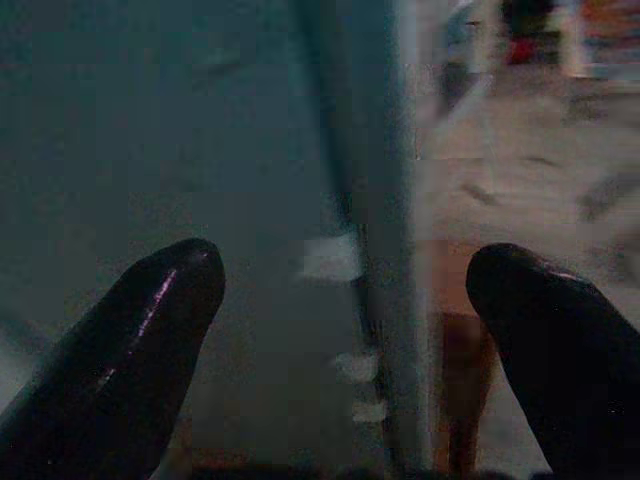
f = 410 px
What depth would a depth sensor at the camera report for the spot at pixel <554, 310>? 0.073 meters
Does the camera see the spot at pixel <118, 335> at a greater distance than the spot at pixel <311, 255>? nope
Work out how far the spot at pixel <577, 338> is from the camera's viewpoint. 0.066 meters
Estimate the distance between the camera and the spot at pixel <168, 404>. 0.075 meters
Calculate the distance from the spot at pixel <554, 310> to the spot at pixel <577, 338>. 0.007 meters
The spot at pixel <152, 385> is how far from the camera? 0.069 meters
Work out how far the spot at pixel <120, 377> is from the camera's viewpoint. 0.061 meters
